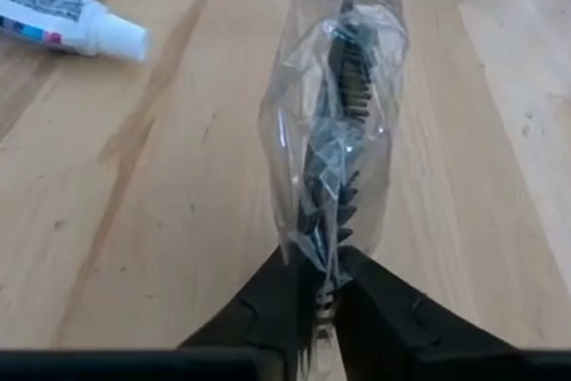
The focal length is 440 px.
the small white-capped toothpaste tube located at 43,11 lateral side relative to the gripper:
Left.
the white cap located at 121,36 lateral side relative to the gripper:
Left.
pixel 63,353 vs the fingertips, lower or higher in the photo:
Lower.
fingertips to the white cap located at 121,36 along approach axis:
0.10 m.
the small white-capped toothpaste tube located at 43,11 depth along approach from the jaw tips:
0.10 m.
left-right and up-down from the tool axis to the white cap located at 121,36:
0.07 m left, then 0.05 m up.
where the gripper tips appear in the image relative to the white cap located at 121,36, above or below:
Below.
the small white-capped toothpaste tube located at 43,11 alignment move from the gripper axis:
0.10 m left, then 0.06 m up.
